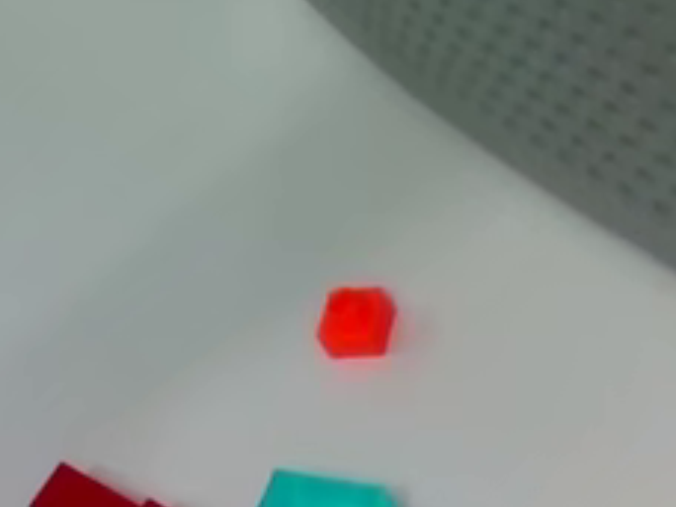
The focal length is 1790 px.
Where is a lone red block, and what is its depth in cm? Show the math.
Position in the image: (354, 324)
Endpoints: (318, 323), (395, 323)
Apparent size = 395 - 318 = 77 px
Actual size ≈ 2.0 cm
Distance from the camera = focal length × actual size / apparent size = 1790 × 2.0 / 77 = 46.5 cm
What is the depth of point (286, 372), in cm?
47.3
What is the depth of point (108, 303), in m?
0.53
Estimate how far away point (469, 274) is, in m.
0.47
